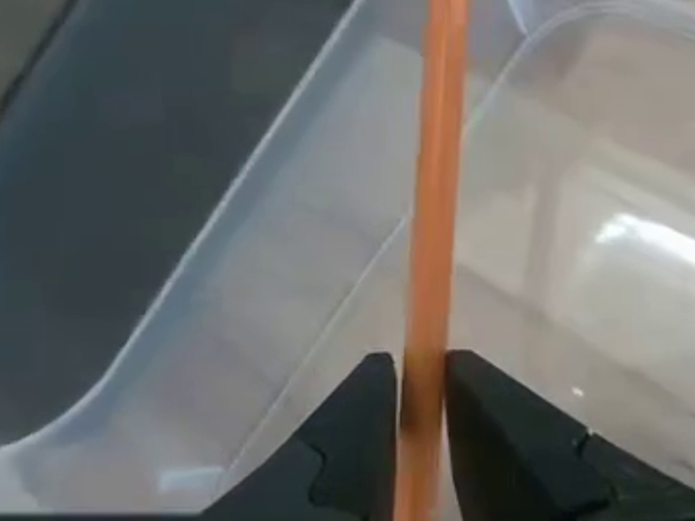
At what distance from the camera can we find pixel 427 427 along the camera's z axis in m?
0.100

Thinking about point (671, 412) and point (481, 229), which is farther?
point (481, 229)

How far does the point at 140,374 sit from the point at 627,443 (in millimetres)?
138

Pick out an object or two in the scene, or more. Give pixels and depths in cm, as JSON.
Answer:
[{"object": "orange pencil", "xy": [429, 136], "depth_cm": 10.0}]

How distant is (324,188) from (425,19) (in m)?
0.056

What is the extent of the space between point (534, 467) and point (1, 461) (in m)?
0.207

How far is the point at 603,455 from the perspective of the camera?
0.227 ft

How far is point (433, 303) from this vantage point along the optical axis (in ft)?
0.327

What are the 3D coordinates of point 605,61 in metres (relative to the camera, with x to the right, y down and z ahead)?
(0.064, -0.050, 0.163)

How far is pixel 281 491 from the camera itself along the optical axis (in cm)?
6.2

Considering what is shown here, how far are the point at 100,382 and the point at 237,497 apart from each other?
0.519 ft

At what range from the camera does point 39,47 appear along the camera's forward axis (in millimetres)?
257

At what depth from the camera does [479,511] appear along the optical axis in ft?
0.283

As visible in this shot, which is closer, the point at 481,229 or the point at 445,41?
the point at 445,41

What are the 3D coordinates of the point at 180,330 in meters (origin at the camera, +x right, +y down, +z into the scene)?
(-0.050, 0.021, 0.199)

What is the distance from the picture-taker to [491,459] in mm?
80

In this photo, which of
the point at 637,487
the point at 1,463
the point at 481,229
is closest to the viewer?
the point at 637,487

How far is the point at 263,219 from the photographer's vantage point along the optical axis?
0.196 m
